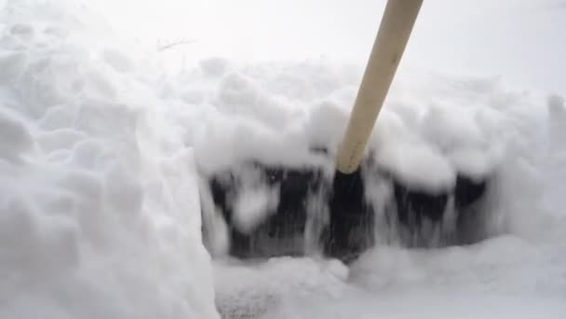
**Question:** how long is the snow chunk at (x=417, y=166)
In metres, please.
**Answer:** 0.130 m.

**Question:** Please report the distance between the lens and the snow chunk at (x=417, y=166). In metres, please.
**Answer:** 0.733 m.

